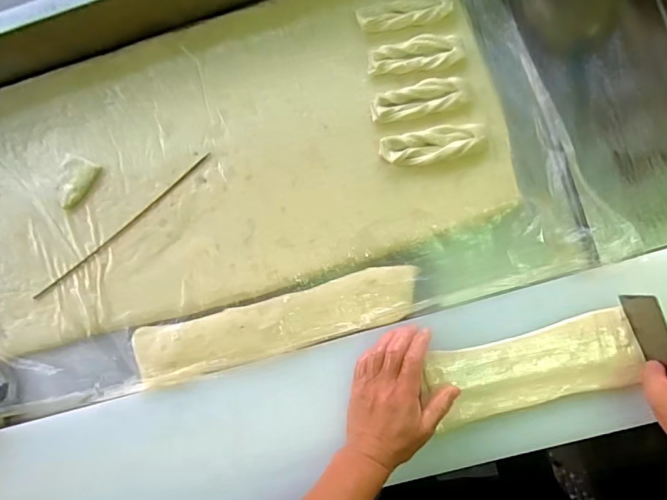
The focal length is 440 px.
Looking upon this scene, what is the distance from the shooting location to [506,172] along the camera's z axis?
527mm

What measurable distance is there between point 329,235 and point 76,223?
1.153 ft

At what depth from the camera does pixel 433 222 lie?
1.759 ft

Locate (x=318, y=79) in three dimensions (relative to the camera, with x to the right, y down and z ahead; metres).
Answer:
(-0.016, -0.211, 0.577)

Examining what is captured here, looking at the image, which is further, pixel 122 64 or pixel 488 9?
pixel 122 64

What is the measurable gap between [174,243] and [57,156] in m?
0.209

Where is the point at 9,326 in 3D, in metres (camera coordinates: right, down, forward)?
(-0.455, 0.111, 0.656)

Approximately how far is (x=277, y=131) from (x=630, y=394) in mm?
520

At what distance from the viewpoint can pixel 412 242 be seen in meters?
0.541

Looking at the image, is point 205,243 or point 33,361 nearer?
point 205,243

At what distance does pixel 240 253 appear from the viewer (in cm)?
57.3

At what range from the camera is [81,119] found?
0.638m

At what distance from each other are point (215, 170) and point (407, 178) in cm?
24.6

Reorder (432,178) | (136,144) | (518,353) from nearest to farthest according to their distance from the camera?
(518,353), (432,178), (136,144)

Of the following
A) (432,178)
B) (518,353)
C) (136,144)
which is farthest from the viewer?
(136,144)

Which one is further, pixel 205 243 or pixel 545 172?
pixel 205 243

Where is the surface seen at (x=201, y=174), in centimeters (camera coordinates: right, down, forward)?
(-16.7, -9.5, 59.6)

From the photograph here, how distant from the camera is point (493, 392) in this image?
489 mm

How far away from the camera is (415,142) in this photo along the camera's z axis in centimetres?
53.7

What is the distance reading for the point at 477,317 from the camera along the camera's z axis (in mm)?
505

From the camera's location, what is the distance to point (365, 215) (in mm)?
552

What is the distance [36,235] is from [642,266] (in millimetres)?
768

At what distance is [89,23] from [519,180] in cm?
57.8
